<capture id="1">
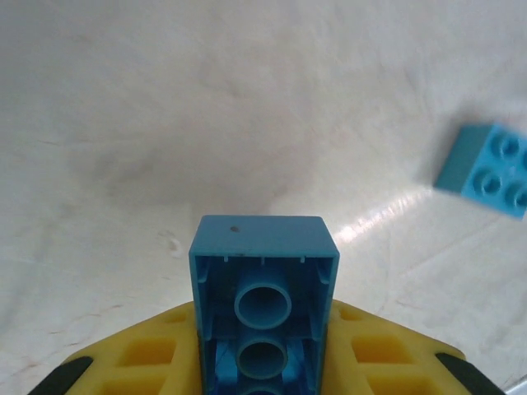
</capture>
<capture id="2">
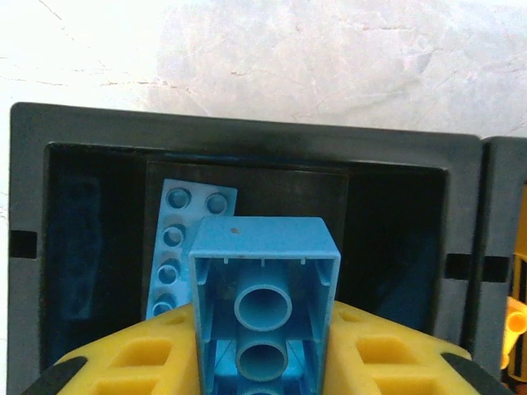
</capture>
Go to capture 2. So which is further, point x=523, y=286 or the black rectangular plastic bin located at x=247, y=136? point x=523, y=286
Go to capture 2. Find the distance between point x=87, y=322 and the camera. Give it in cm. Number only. 10.4
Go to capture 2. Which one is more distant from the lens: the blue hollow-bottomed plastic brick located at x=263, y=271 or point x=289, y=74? point x=289, y=74
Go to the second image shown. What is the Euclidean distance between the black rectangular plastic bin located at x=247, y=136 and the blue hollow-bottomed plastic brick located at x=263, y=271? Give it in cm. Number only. 3.3
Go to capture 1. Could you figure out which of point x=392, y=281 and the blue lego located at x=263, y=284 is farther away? point x=392, y=281
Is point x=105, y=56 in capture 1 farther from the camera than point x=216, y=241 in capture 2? Yes.
